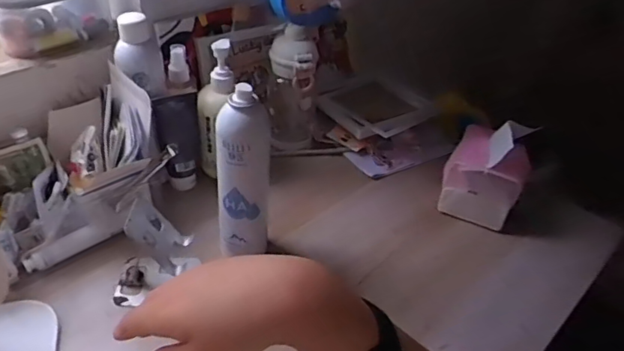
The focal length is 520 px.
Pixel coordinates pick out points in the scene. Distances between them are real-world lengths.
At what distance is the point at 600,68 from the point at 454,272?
1.249 ft

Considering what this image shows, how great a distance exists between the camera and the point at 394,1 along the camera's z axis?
832 millimetres

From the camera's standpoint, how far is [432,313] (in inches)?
26.61

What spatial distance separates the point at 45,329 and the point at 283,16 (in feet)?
1.496

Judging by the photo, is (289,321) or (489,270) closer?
(289,321)

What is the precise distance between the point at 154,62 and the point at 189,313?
41.0 centimetres

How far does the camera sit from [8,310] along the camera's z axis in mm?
541

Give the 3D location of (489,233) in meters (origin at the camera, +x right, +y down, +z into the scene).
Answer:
(0.240, 0.079, 0.699)

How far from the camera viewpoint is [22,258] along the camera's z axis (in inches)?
22.82

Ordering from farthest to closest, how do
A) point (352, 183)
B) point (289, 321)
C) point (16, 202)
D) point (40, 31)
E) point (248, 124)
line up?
point (352, 183) > point (40, 31) > point (16, 202) > point (248, 124) > point (289, 321)

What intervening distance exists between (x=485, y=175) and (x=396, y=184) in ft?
0.447

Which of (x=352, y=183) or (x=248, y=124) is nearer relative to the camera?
(x=248, y=124)

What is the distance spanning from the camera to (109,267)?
618mm

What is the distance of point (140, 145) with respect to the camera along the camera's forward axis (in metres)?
0.621

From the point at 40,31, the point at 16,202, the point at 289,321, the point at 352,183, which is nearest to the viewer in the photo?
the point at 289,321

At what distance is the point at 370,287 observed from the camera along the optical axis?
0.701 m

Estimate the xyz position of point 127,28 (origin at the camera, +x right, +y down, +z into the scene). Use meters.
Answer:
(-0.221, -0.177, 0.620)

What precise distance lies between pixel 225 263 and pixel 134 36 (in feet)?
1.275

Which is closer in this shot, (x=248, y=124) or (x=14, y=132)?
(x=248, y=124)

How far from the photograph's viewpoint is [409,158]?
0.798m

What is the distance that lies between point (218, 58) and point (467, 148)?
1.150 ft

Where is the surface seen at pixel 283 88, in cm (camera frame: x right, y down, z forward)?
(-4.4, -13.3, 79.4)

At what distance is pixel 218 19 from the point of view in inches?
28.85
